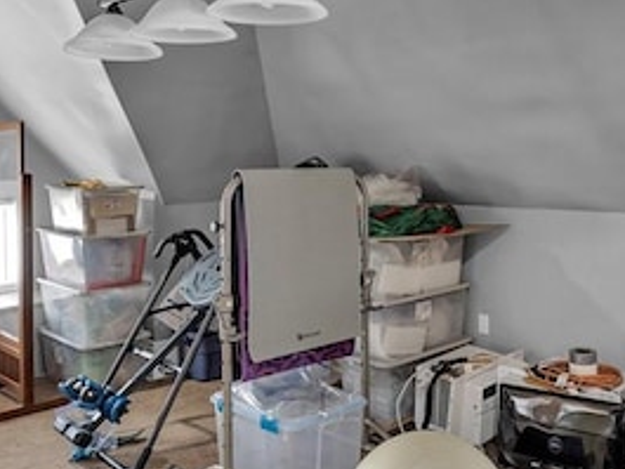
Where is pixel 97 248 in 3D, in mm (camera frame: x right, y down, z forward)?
(-1398, 72, 5122)

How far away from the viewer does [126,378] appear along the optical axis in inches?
211

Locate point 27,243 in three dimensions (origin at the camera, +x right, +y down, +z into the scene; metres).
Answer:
(-1.68, 0.03, 4.68)

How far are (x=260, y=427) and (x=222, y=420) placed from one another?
0.62 feet

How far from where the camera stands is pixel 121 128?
4.80 meters

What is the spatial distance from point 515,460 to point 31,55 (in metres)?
3.59

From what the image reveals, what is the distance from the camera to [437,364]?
416 centimetres

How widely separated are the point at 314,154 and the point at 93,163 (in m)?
1.64

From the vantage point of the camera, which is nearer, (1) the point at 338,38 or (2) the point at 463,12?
(2) the point at 463,12

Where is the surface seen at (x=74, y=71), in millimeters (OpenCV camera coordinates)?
(-1387, -981, 4460)

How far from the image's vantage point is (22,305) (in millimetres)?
4691

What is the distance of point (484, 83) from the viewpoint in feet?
12.0

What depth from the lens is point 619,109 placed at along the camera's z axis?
3303 mm

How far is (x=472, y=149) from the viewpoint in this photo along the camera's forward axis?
4201 mm

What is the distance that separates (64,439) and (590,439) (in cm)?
285

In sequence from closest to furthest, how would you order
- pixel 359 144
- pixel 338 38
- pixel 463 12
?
pixel 463 12, pixel 338 38, pixel 359 144

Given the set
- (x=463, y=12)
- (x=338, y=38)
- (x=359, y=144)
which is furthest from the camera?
(x=359, y=144)

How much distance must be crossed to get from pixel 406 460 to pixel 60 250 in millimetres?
3583

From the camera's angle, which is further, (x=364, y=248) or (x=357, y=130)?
(x=357, y=130)

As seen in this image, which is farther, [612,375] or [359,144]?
[359,144]

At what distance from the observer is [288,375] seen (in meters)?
3.89

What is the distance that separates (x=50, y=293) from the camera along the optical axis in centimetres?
542

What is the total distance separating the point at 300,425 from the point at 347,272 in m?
0.71
